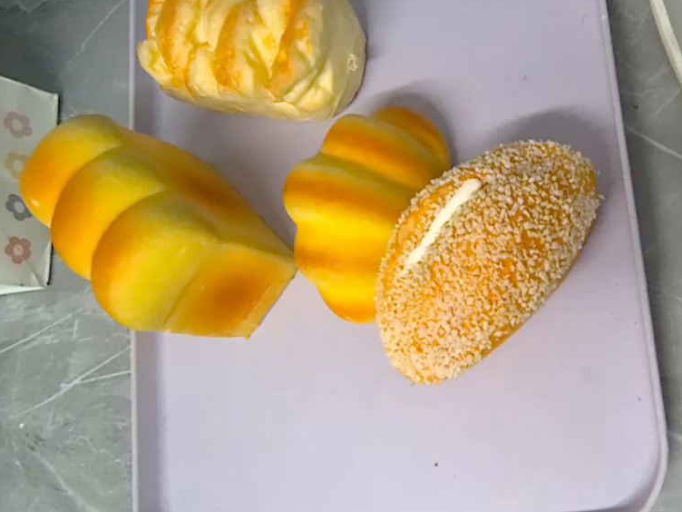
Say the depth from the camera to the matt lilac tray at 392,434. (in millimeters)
Roughly 292 millimeters.
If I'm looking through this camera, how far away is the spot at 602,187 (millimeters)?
248 millimeters.
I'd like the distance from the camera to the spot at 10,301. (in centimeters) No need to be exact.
The depth is 46 centimeters.
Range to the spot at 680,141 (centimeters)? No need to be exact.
23 centimeters from the camera.
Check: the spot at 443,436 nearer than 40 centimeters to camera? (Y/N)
Y
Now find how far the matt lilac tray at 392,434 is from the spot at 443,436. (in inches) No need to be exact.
It's about 1 inch.
